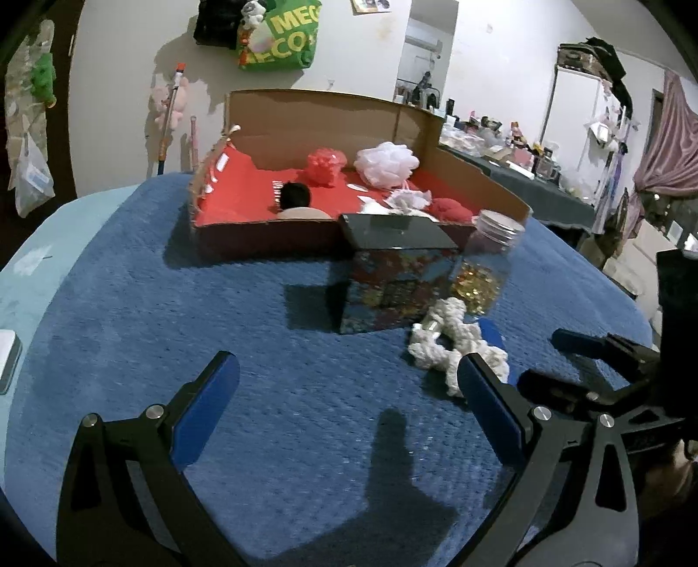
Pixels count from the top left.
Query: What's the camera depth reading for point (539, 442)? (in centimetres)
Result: 4.8 centimeters
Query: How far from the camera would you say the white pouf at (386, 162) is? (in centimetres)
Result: 36.5 centimeters
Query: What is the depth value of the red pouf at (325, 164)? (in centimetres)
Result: 33.6 centimeters
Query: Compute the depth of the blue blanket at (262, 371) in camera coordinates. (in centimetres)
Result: 13.6 centimeters
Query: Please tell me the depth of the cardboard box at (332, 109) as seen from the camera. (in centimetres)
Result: 36.8 centimeters
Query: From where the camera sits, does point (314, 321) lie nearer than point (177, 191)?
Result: Yep
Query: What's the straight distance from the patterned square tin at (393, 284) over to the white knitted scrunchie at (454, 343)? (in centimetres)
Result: 6.1 centimeters
